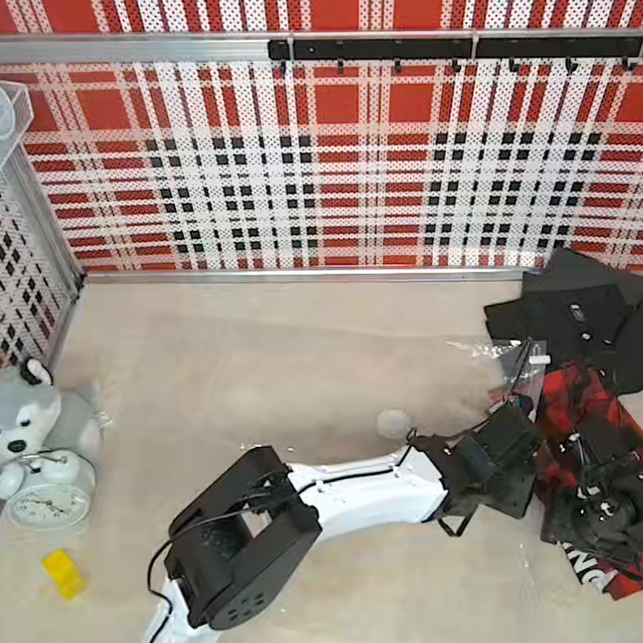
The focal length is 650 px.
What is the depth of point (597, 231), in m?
1.23
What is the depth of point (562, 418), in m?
1.01
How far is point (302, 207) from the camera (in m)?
1.19
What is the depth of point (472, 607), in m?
0.85
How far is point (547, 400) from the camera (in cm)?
101.0
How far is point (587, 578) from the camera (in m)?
0.85
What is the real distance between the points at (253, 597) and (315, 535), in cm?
6.8
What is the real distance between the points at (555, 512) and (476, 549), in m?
0.15
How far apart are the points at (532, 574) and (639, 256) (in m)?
0.71
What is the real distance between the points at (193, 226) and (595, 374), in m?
0.76
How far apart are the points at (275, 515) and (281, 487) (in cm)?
2.6
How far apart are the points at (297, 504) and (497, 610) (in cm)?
46.1
